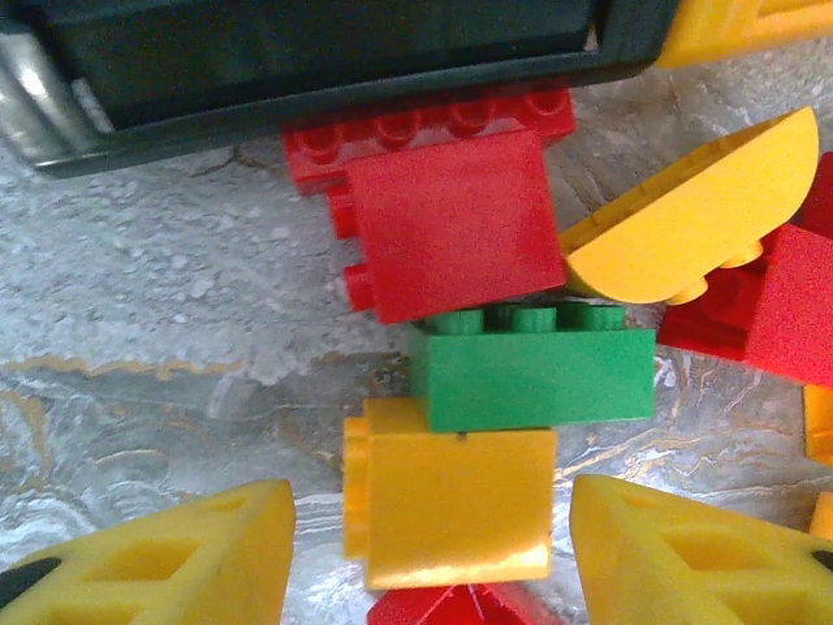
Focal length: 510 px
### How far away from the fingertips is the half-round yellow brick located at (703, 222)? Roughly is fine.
80 mm in a straight line.

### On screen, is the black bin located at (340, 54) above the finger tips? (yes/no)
Yes.

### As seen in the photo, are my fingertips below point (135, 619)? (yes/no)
No.

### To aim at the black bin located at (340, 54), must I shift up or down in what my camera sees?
The answer is up.

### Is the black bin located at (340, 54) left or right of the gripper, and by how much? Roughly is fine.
16 mm left, approximately.

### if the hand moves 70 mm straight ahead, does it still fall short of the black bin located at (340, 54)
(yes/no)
No

